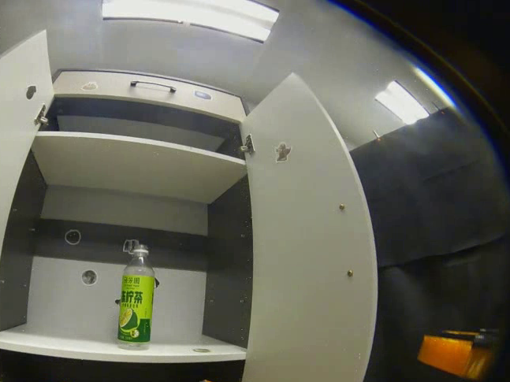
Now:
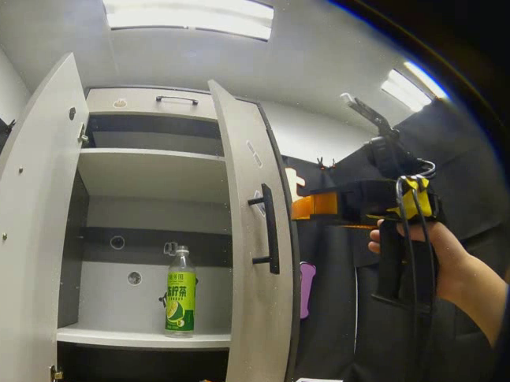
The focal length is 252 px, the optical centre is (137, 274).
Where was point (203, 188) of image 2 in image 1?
[173, 181]
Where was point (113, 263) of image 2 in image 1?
[66, 260]
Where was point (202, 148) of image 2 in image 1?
[174, 137]
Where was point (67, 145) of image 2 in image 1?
[19, 126]
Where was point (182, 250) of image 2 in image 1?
[141, 250]
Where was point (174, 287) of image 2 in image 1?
[129, 292]
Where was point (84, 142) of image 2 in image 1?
[43, 124]
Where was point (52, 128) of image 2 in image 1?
[1, 106]
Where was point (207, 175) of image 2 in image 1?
[177, 167]
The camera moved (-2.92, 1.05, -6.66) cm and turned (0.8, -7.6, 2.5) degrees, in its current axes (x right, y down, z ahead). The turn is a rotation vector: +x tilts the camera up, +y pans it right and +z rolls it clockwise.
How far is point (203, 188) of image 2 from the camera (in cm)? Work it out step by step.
Same point in image 1: (173, 181)
Lens distortion: too large to triangulate
Depth ~ 66.0 cm
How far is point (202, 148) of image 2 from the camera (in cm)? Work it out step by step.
Same point in image 1: (174, 137)
Lens distortion: too large to triangulate
Depth ~ 66.9 cm
